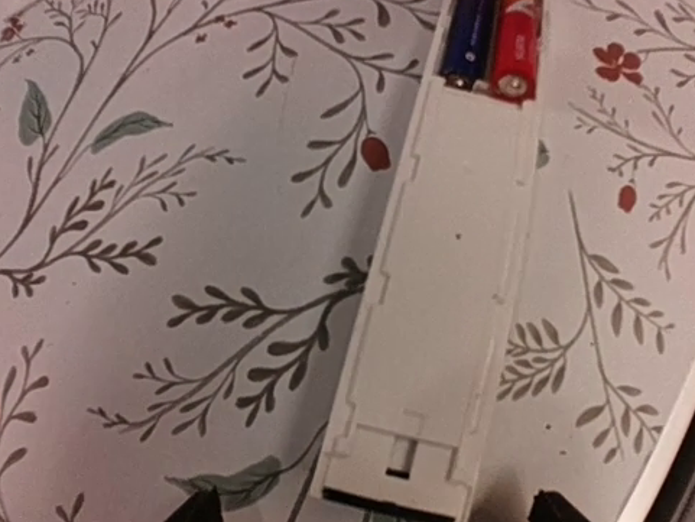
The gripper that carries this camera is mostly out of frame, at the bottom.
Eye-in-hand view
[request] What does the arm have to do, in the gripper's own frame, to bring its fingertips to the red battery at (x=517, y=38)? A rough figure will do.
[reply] Right by 3 cm, up by 9 cm, forward by 6 cm.
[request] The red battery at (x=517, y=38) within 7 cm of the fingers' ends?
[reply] No.
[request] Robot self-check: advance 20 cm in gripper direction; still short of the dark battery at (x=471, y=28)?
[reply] No.
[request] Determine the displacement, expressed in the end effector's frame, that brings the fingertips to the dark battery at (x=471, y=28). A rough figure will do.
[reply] Right by 2 cm, up by 9 cm, forward by 6 cm.
